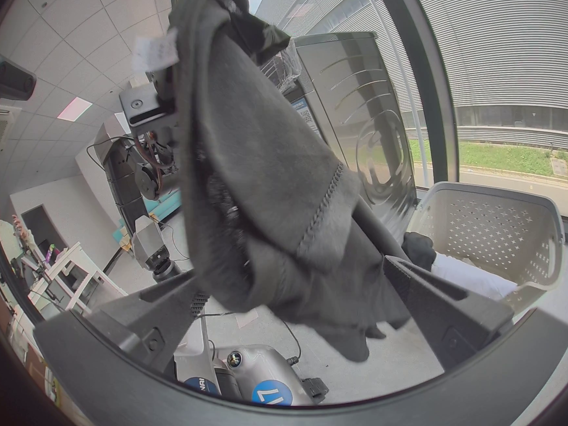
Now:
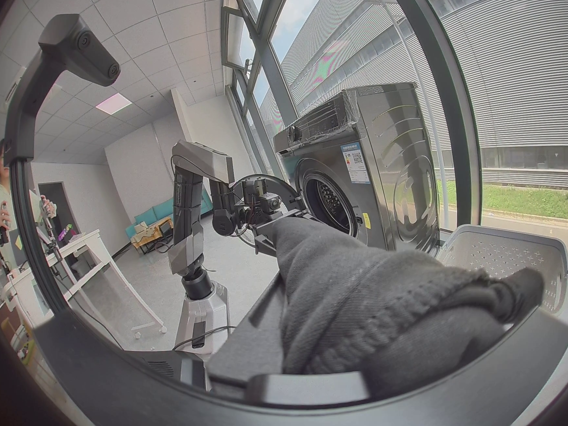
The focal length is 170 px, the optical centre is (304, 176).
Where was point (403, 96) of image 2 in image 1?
[361, 45]
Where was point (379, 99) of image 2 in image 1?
[329, 48]
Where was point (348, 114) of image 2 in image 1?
[287, 67]
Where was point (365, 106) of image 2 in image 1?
[309, 56]
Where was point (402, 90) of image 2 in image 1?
[360, 38]
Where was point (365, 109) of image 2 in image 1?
[310, 60]
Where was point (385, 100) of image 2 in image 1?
[338, 50]
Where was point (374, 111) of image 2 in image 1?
[322, 61]
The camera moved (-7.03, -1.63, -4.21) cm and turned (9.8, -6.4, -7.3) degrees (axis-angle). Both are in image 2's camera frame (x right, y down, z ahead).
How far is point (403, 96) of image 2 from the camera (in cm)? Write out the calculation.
Same point in image 1: (361, 45)
Lens distortion: too large to triangulate
Depth ≈ 42.1 cm
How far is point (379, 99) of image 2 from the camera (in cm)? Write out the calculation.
Same point in image 1: (329, 48)
Lens distortion: too large to triangulate
Depth ≈ 38.3 cm
